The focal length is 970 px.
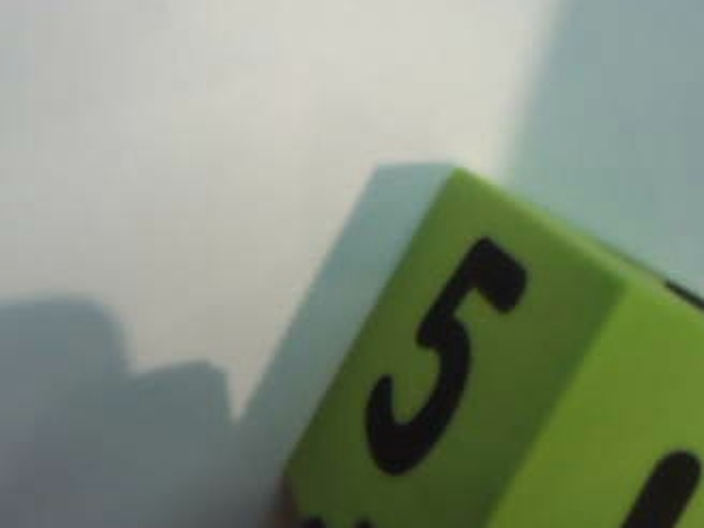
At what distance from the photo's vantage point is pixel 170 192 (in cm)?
13.2

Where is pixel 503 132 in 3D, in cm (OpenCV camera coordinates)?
(2.2, -2.0, 14.3)

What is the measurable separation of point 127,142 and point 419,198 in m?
0.042

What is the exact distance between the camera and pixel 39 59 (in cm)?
12.3

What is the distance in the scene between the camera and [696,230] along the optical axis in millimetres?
156

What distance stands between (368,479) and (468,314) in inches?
0.93

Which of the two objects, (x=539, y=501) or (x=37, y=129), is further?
(x=37, y=129)

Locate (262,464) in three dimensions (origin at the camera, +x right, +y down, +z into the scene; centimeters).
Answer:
(-1.3, 2.9, 14.7)

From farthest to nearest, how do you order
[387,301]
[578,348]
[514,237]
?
[387,301], [514,237], [578,348]

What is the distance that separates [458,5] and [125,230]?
55 mm

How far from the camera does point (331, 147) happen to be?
0.447 feet

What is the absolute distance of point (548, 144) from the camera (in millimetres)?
145

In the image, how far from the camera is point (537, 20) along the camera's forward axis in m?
0.139

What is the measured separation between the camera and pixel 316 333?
0.471 feet

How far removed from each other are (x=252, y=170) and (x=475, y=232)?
1.28 inches

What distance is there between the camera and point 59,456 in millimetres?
139

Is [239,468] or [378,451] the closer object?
[378,451]

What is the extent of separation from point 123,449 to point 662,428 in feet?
0.251

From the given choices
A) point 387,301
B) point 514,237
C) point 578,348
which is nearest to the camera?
point 578,348

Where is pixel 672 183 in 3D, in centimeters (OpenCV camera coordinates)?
(5.1, -1.3, 15.3)

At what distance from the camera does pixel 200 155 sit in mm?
132
